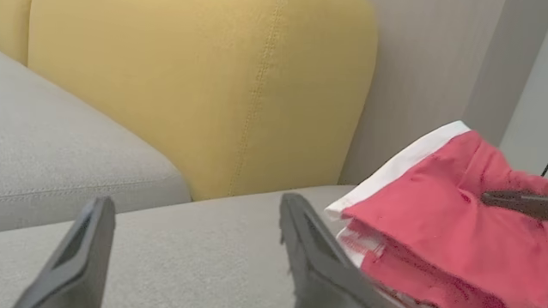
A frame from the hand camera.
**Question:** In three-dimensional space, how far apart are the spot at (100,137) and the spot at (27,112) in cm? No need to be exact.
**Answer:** approximately 13 cm

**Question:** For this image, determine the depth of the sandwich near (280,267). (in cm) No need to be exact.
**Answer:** I can't tell, because I don't see any sandwich.

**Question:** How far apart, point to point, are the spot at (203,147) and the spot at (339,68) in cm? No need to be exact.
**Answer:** approximately 26 cm

